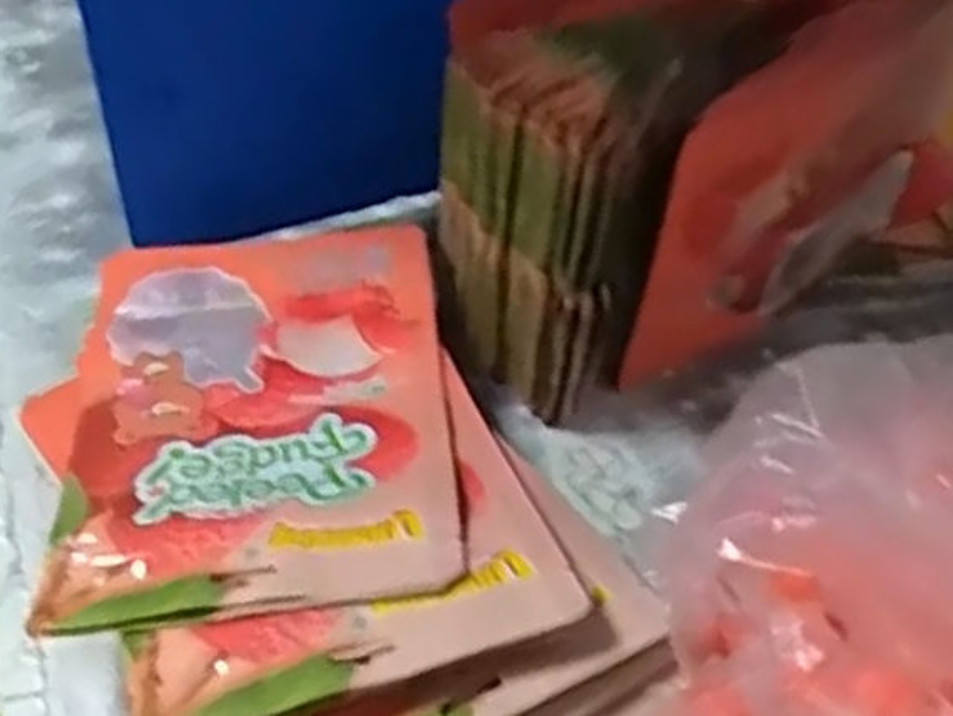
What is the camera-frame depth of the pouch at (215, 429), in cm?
50.6
